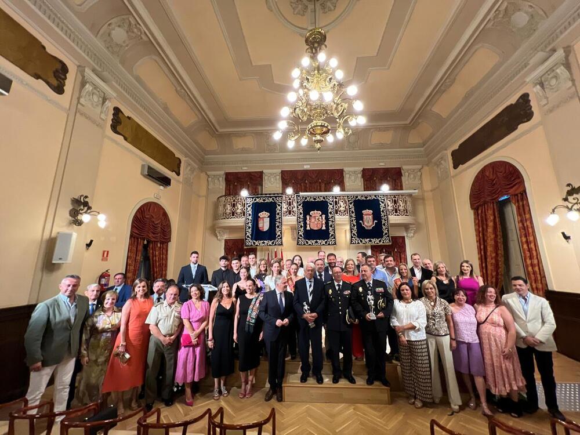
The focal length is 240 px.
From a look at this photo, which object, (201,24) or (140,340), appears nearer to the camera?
(140,340)

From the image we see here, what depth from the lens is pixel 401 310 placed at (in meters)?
2.90

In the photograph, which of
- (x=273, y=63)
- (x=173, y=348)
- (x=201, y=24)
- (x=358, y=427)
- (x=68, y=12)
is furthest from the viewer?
(x=273, y=63)

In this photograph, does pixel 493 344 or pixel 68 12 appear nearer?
pixel 493 344

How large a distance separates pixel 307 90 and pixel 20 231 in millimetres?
4304

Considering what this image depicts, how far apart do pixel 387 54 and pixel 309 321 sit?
5698mm

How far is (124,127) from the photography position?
507cm

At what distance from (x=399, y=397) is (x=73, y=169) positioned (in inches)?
223

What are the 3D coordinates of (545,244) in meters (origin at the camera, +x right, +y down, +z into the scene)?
(4.40, 0.46, 4.18)

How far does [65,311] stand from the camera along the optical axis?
2533mm

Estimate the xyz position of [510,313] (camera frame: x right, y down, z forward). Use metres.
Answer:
(2.39, 1.04, 2.63)

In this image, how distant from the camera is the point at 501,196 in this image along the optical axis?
5.09m

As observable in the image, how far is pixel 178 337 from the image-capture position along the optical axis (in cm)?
304

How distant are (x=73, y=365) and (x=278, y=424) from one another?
2293mm

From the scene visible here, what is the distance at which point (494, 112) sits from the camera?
5.39 metres

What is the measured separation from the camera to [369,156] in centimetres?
836

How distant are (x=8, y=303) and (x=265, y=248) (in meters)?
5.63

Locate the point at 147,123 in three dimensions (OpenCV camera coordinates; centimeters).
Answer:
(-344, -226, 585)

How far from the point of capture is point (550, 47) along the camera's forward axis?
13.1 ft

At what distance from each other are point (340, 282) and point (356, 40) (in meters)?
4.92

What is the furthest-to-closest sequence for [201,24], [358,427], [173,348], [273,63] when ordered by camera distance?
[273,63]
[201,24]
[173,348]
[358,427]

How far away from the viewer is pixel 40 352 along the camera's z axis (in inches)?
92.4

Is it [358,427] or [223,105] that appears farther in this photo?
[223,105]
